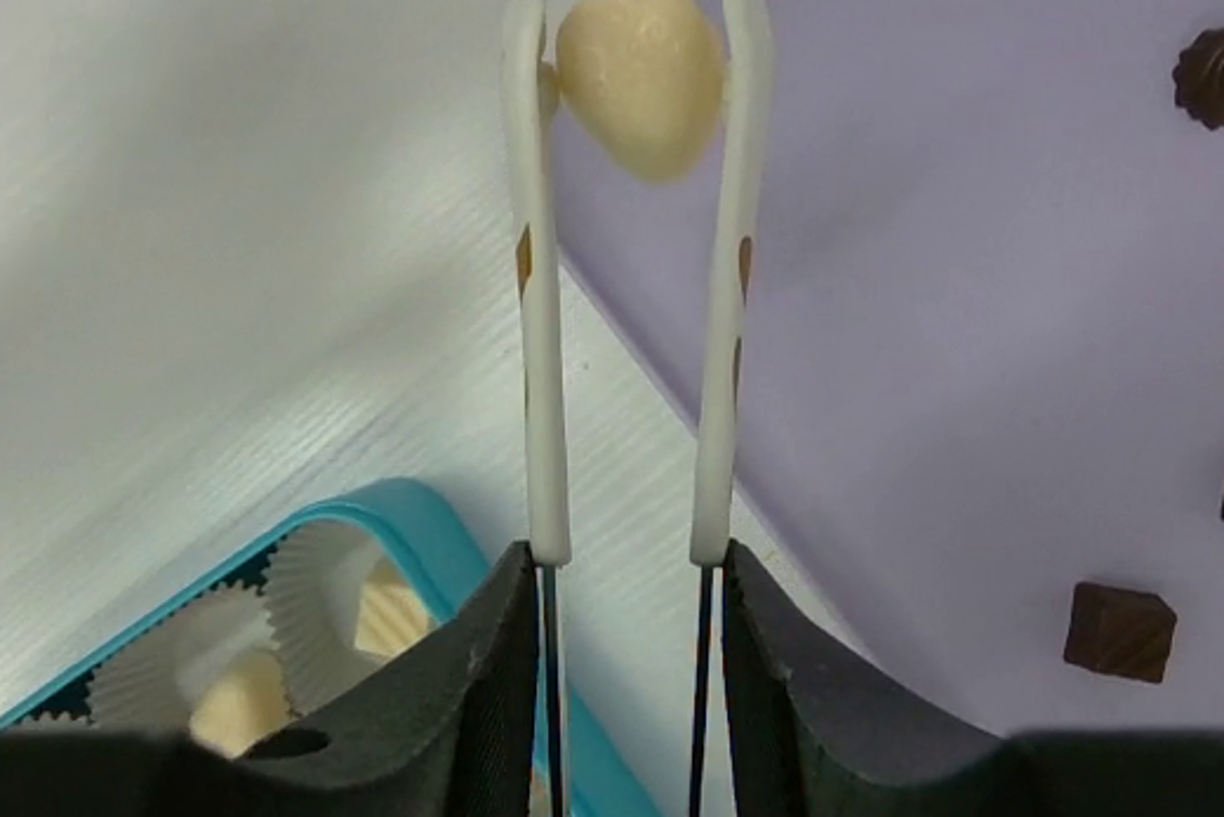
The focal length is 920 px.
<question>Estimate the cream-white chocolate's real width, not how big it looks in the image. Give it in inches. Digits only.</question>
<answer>1.2</answer>
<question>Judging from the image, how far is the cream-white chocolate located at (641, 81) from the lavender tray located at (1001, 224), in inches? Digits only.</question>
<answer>6.9</answer>
